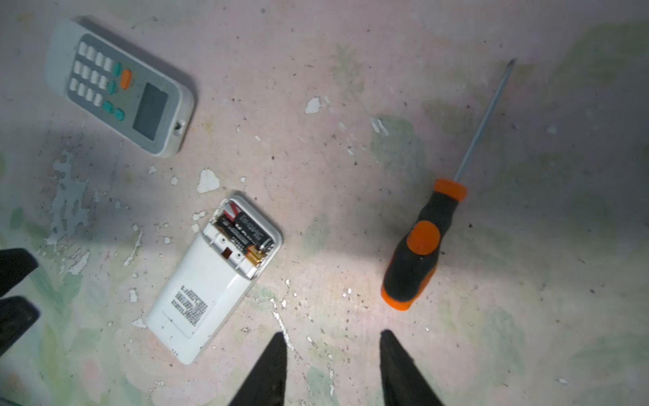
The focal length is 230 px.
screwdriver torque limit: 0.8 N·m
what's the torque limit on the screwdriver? The screwdriver's torque limit is 0.8 N·m.
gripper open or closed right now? The gripper is open.
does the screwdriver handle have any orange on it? Yes, the handle has orange parts.
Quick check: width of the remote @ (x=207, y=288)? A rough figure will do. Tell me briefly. Looks like 6 centimetres.
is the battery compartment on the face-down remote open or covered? It's open, with the batteries exposed.
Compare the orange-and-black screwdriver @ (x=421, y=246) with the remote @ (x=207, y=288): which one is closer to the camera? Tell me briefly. The orange-and-black screwdriver sits closer.
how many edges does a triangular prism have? 9 edges
